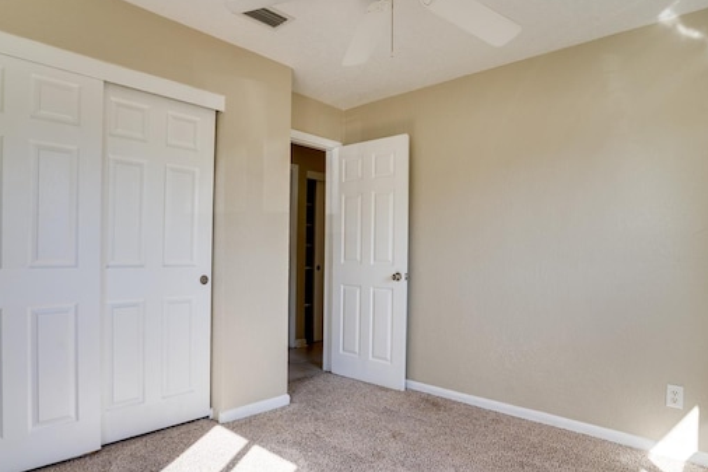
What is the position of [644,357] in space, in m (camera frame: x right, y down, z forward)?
(1.67, 0.71, 2.60)

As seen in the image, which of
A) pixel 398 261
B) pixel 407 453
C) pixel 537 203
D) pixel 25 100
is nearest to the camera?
pixel 25 100

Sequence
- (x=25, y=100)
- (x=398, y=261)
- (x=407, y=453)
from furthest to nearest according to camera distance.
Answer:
(x=398, y=261), (x=407, y=453), (x=25, y=100)

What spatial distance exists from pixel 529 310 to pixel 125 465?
2.63 meters

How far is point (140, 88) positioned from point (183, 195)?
2.10 ft

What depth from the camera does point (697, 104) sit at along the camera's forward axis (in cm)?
254

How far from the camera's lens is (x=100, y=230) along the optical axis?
7.31 ft

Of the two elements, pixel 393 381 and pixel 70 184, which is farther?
pixel 393 381

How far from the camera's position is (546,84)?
9.96ft

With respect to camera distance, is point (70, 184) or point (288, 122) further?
point (288, 122)

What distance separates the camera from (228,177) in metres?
2.80

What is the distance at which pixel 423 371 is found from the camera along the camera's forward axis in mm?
3530

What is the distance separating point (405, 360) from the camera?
11.7 ft

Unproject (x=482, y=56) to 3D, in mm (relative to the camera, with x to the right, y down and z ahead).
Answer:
(856, -1207, 3066)

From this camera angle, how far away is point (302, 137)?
374 centimetres

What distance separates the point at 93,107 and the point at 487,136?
2579mm

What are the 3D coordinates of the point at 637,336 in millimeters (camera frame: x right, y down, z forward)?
(1645, 594, 2630)

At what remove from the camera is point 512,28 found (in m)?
1.77

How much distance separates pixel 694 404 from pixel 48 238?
3.51 meters

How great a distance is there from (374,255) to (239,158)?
1.44m

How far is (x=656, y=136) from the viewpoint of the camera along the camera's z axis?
2.64 metres

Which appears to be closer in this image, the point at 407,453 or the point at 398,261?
the point at 407,453

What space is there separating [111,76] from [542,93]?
8.78 feet
